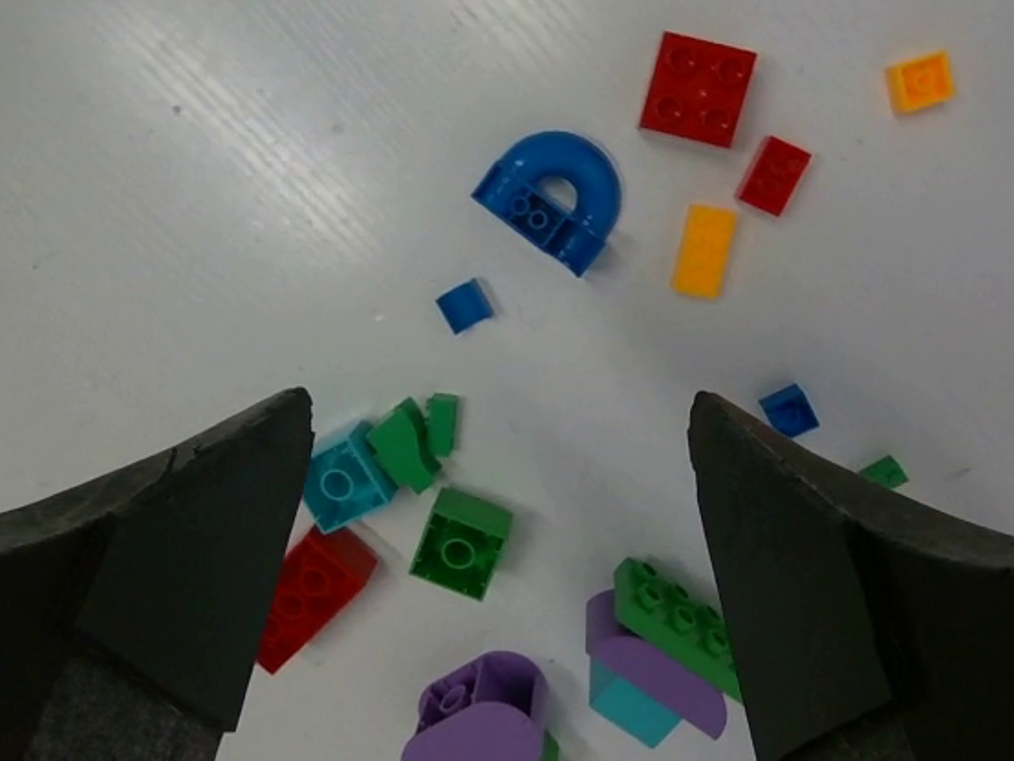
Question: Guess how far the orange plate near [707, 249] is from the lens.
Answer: 25.7cm or so.

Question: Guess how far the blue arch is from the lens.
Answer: 24.9cm or so.

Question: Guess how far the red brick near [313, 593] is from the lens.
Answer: 29.2cm or so.

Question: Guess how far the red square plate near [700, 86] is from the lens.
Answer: 23.5cm or so.

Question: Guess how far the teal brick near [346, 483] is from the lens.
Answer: 28.2cm or so.

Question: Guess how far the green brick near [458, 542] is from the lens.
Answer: 28.7cm or so.

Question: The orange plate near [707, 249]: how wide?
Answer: roughly 1.7cm

